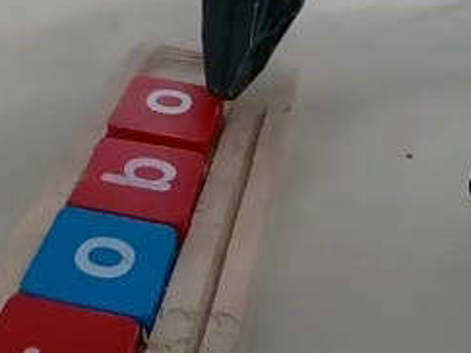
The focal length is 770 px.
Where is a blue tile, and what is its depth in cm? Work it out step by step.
Pixel: (97, 260)
Opposite edges: (43, 244), (168, 281)
Apparent size = √((168 − 43)² + (281 − 244)²) = 130 px
Actual size ≈ 3.1 cm
Distance from the camera = focal length × actual size / apparent size = 770 × 3.1 / 130 = 18.4 cm
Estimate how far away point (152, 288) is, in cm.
17.2
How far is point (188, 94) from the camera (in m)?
0.237
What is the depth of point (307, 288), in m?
0.200
